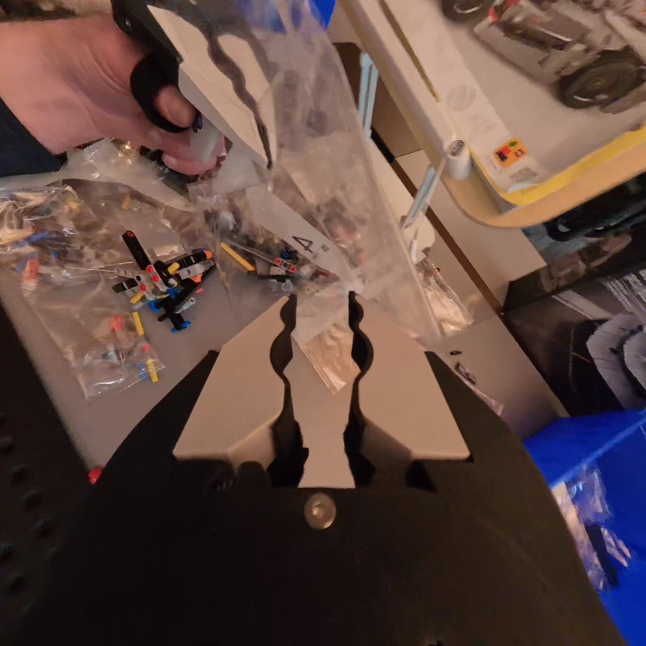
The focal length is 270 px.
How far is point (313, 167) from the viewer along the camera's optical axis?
7.06 inches

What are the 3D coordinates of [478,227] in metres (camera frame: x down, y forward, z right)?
(-0.160, 0.457, 0.262)

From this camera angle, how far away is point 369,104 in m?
0.342

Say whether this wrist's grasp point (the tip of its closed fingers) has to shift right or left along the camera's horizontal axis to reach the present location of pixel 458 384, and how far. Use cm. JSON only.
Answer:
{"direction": "right", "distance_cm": 4.0}

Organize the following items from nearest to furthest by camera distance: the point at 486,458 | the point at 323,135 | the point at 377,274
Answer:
1. the point at 486,458
2. the point at 323,135
3. the point at 377,274

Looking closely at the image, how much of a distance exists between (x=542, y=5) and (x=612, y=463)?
475 mm

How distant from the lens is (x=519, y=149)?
0.192m

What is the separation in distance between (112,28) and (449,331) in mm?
404

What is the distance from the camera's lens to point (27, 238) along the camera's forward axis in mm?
241

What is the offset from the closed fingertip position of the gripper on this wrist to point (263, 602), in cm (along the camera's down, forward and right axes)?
(5.6, -11.3, -0.9)

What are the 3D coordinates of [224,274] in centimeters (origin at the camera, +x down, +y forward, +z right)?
(-5.4, 30.3, -11.1)

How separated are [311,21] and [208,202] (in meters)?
0.256

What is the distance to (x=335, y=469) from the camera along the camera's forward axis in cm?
27.9

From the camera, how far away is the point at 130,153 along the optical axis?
0.291 m

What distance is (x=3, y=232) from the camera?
0.226m

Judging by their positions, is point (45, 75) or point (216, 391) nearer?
point (216, 391)

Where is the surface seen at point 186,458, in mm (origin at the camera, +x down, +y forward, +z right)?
(31, 62, -31)

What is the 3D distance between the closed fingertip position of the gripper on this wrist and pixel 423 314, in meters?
0.239

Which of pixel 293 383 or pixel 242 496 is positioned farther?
pixel 293 383

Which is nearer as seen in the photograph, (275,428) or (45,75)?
(275,428)

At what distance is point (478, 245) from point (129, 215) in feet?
1.599

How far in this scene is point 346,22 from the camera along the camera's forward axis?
52.0 centimetres

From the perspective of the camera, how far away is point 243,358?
90 millimetres

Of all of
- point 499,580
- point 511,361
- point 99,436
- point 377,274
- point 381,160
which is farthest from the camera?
point 381,160

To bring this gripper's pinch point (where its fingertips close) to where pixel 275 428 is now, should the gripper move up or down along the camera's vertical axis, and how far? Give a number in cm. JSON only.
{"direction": "down", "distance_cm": 4.2}

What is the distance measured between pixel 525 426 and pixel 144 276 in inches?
18.86

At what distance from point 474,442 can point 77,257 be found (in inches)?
13.58
